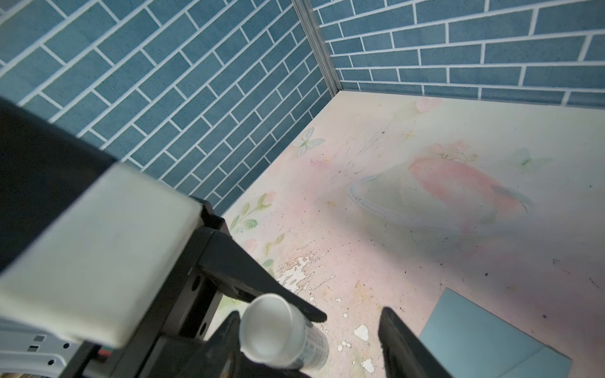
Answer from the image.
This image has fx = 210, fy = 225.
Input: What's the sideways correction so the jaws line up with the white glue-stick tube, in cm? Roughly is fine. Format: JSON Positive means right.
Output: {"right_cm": -1}
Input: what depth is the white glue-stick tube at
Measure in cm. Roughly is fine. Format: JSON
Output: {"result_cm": 8}
